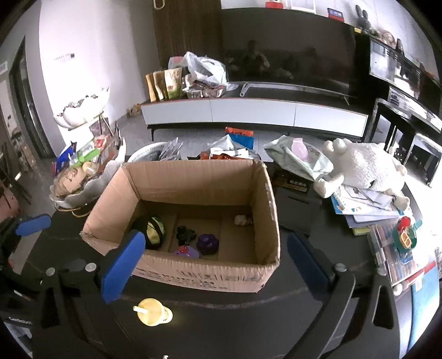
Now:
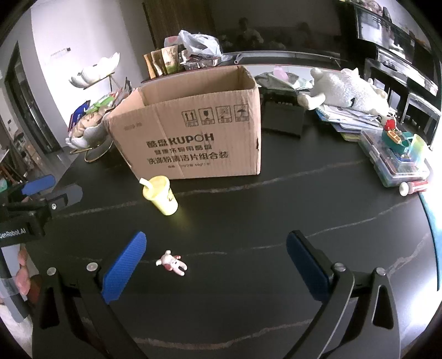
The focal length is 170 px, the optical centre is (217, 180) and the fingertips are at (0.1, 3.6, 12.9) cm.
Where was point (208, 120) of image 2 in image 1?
[209, 278]
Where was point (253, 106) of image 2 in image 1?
[268, 275]
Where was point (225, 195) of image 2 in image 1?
[220, 313]
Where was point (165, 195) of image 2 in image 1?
[161, 320]
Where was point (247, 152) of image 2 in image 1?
[250, 287]
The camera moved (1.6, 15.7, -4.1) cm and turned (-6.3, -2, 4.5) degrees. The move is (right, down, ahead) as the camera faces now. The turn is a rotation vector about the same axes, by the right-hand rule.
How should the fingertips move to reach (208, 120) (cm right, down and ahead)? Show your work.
Same point in image 1: (209, 278)
Lens distortion: too large to triangulate
Depth by eye ~ 20.3 cm
Right of the camera ~ -1.1 cm
Down from the camera ~ -7.4 cm
From the fingertips = (right, down, depth) - fingertips = (-1.1, -7.4, 20.3) - (0.1, 3.6, 12.9) = (-1.2, -11.0, 7.4) cm
Is that point where the fingertips would close? no
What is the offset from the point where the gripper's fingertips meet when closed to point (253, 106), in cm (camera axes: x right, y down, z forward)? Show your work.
Same point in image 1: (268, 275)
Lens distortion: too large to triangulate
Depth by eye ~ 18.5 cm
Right of the camera ~ 4.4 cm
Down from the camera ~ -8.7 cm
From the fingertips = (right, down, depth) - fingertips = (4.4, -8.7, 18.5) - (0.1, 3.6, 12.9) = (4.3, -12.3, 5.6) cm
Is that point where the fingertips would close? no
